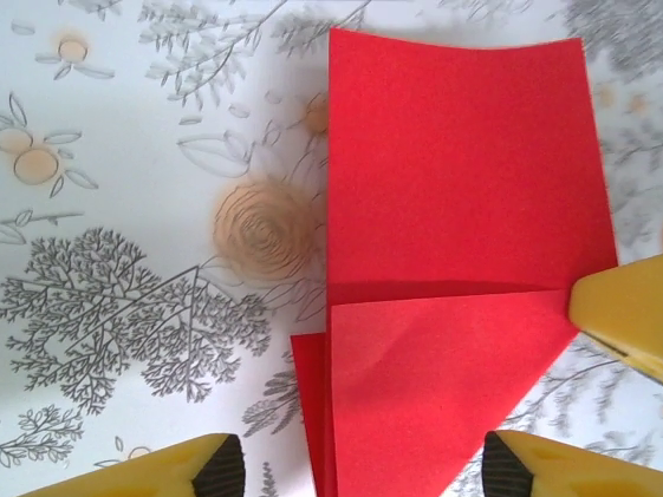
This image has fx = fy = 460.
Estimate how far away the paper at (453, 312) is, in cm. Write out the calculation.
Actual size ≈ 16.0 cm
Opposite edges: (446, 488), (466, 49)
Apparent size = sqrt((466 - 446)^2 + (488 - 49)^2) = 439 px
Depth = focal length * actual size / apparent size = 460 * 16.0 / 439 = 16.8 cm
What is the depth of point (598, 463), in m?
0.073
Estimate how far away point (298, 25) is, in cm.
19.0
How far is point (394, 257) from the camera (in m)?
0.155
